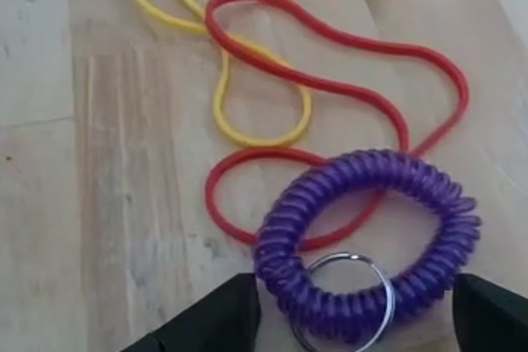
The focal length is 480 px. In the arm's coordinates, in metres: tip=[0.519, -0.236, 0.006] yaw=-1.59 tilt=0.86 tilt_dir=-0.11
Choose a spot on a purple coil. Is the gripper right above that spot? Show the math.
Purple coil: pixel (341, 317)
Where the gripper would land: (351, 289)
Gap right in the image ≈ -0.003 m
Gap up in the image ≈ -0.007 m
Image right, in the arm's axes = (cos(yaw), sin(yaw)) = (cos(-1.59), sin(-1.59)) = (-0.019, -1.000)
Image up, in the arm's axes = (-sin(yaw), cos(yaw)) = (1.000, -0.019)
Move = gap right × image right + gap up × image up = -0.003 × (-0.019, -1.000) + (-0.007) × (1.000, -0.019) = (-0.007, 0.003) m
New position = tip + move = (0.519, -0.236) + (-0.007, 0.003) = (0.512, -0.233) m
Distance to move = √((-0.007)² + 0.003²) = 0.008 m
Lined up (within 0.02 m)? 0.008 < 0.02, so yes
